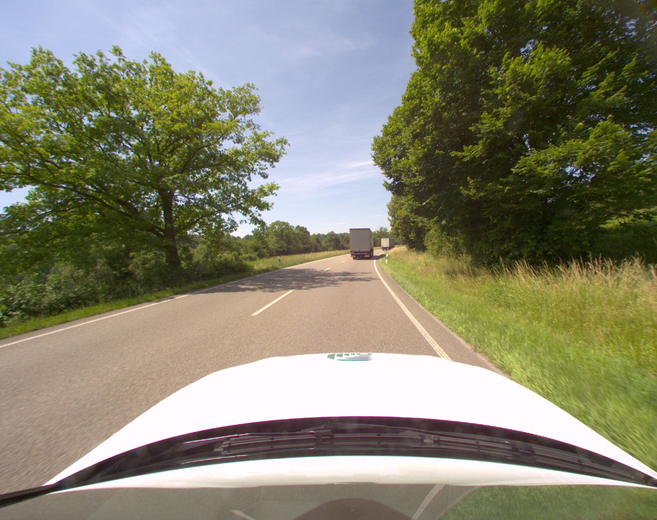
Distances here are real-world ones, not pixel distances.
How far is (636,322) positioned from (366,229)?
100 feet

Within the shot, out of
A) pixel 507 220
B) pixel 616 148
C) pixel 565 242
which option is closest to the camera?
pixel 616 148

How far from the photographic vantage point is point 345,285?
1136 cm

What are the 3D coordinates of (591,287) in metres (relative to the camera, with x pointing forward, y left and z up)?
(5.18, -5.20, -0.55)

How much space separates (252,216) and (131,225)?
23.6 feet

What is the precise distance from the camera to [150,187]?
1498cm

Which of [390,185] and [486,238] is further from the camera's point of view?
[390,185]

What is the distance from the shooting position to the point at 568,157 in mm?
5973

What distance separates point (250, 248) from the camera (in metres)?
67.5

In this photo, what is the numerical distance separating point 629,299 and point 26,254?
53.7ft

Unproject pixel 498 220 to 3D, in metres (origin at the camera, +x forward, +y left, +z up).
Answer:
(11.31, -7.28, 1.65)

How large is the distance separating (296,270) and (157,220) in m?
9.15

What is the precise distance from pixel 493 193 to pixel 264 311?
24.7 ft

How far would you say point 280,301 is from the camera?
841cm

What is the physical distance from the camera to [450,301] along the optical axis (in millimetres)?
6972

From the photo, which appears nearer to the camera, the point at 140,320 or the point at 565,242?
the point at 140,320

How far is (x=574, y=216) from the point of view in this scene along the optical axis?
27.9ft

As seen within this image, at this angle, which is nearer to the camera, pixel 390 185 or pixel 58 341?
pixel 58 341

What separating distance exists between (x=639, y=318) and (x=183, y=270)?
1695 centimetres

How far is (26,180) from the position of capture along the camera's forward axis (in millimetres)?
13119

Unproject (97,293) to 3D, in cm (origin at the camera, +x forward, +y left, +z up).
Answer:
(1048, 817, -114)

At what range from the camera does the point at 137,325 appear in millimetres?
6105

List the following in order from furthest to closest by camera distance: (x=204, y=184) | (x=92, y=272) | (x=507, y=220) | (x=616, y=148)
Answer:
(x=92, y=272) > (x=204, y=184) > (x=507, y=220) > (x=616, y=148)
